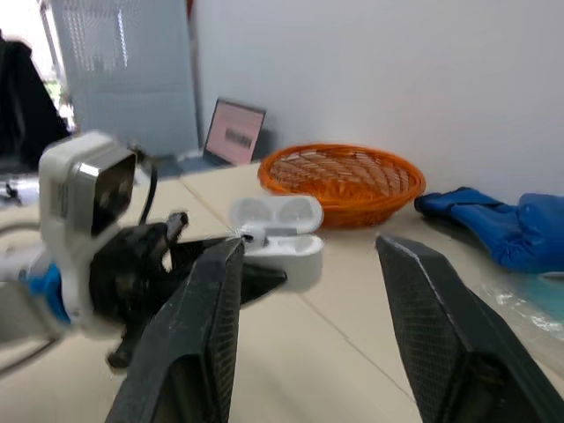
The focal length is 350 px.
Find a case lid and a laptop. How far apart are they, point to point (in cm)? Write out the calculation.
Case lid: pixel (286, 215), depth ≈ 19.5 cm
Laptop: pixel (235, 125), depth ≈ 115.7 cm
Offset in the image plane ≈ 33.9 cm
Depth offset = 115.7 − 19.5 = 96.2 cm
Straight-line distance = √(offset in the image plane² + depth offset²) = √(33.9² + 96.2²) = 102.0 cm
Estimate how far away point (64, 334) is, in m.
0.20
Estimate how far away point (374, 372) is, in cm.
31.2
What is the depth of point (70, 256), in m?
0.17
